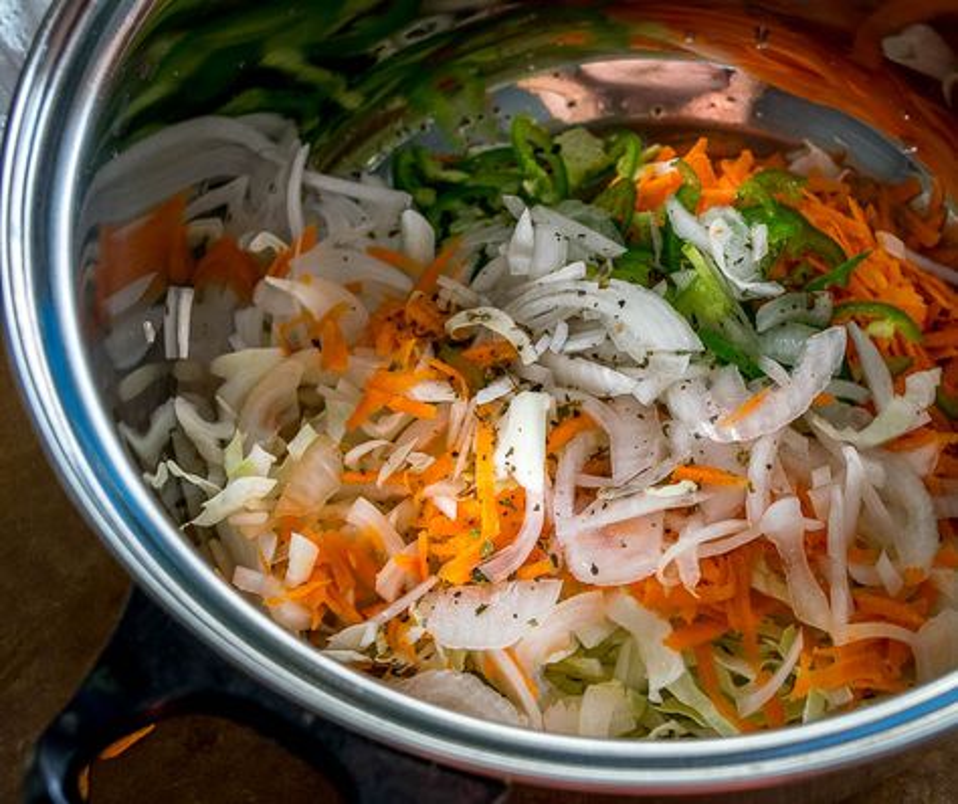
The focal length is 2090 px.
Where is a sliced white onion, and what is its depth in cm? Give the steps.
Location: (488, 613)
Endpoints: (423, 625), (556, 598)
Size in pixels = √((556 - 423)² + (625 - 598)²) = 136 px
Actual size ≈ 3.8 cm
Distance = focal length · actual size / size in pixels = 2090 · 3.8 / 136 = 58.4 cm
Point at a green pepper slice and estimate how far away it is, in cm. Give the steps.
Location: (793, 233)
Endpoints: (744, 209), (845, 259)
Size in pixels = √((845 - 744)² + (259 - 209)²) = 113 px
Actual size ≈ 3.6 cm
Distance = focal length · actual size / size in pixels = 2090 · 3.6 / 113 = 66.6 cm
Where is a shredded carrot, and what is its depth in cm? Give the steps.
Location: (486, 477)
Endpoints: (482, 421), (490, 538)
Size in pixels = √((490 - 482)² + (538 - 421)²) = 117 px
Actual size ≈ 3.4 cm
Distance = focal length · actual size / size in pixels = 2090 · 3.4 / 117 = 60.7 cm
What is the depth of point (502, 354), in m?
0.634
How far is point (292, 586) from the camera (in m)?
0.591
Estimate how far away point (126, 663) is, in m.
0.515
